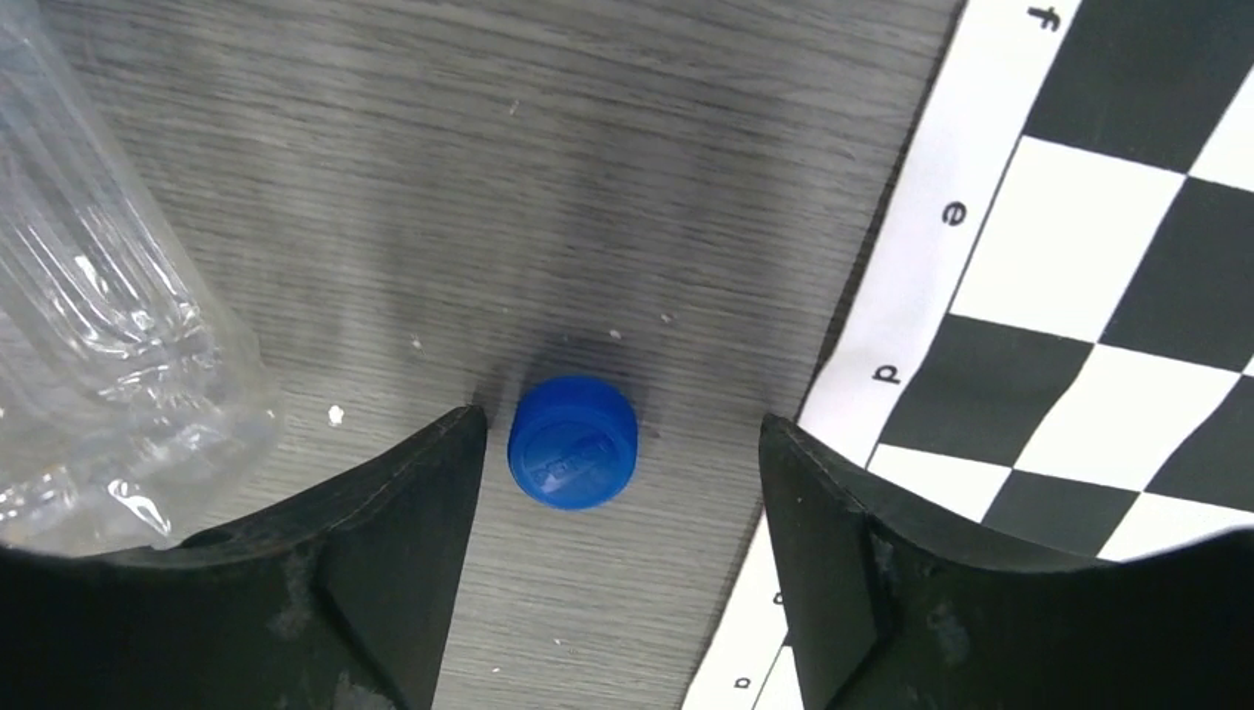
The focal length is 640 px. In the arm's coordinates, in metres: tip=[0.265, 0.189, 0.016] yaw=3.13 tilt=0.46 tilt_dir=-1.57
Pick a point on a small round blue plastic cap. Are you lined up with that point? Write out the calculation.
Small round blue plastic cap: at (577, 432)
Where the gripper would land: (617, 429)
Error right in the picture ≈ -0.009 m
Error up in the picture ≈ 0.004 m
Picture right, in the arm's axes = (cos(yaw), sin(yaw)) = (cos(3.13), sin(3.13)) = (-1.000, 0.012)
Picture up, in the arm's axes = (-sin(yaw), cos(yaw)) = (-0.012, -1.000)
Move = error right × picture right + error up × picture up = -0.009 × (-1.000, 0.012) + 0.004 × (-0.012, -1.000) = (0.009, -0.004) m
Target = tip + move = (0.265, 0.189) + (0.009, -0.004) = (0.274, 0.185) m
Length of the move = √(0.009² + (-0.004)²) = 0.010 m
Lined up (within 0.02 m)? 0.010 < 0.02, so yes
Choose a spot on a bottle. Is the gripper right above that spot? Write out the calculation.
Bottle: at (141, 414)
Where the gripper would land: (617, 429)
Error right in the picture ≈ -0.115 m
Error up in the picture ≈ 0.002 m
Picture right, in the arm's axes = (cos(yaw), sin(yaw)) = (cos(3.13), sin(3.13)) = (-1.000, 0.012)
Picture up, in the arm's axes = (-sin(yaw), cos(yaw)) = (-0.012, -1.000)
Move = error right × picture right + error up × picture up = -0.115 × (-1.000, 0.012) + 0.002 × (-0.012, -1.000) = (0.115, -0.003) m
Target = tip + move = (0.265, 0.189) + (0.115, -0.003) = (0.380, 0.186) m
Length of the move = √(0.115² + (-0.003)²) = 0.115 m
Lined up (within 0.02 m)? 0.115 ≥ 0.02, so no
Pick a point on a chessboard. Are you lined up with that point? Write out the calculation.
Chessboard: at (1034, 385)
Where the gripper would land: (617, 429)
Error right in the picture ≈ 0.097 m
Error up in the picture ≈ 0.010 m
Picture right, in the arm's axes = (cos(yaw), sin(yaw)) = (cos(3.13), sin(3.13)) = (-1.000, 0.012)
Picture up, in the arm's axes = (-sin(yaw), cos(yaw)) = (-0.012, -1.000)
Move = error right × picture right + error up × picture up = 0.097 × (-1.000, 0.012) + 0.010 × (-0.012, -1.000) = (-0.097, -0.009) m
Target = tip + move = (0.265, 0.189) + (-0.097, -0.009) = (0.168, 0.180) m
Length of the move = √((-0.097)² + (-0.009)²) = 0.097 m
Lined up (within 0.02 m)? 0.097 ≥ 0.02, so no
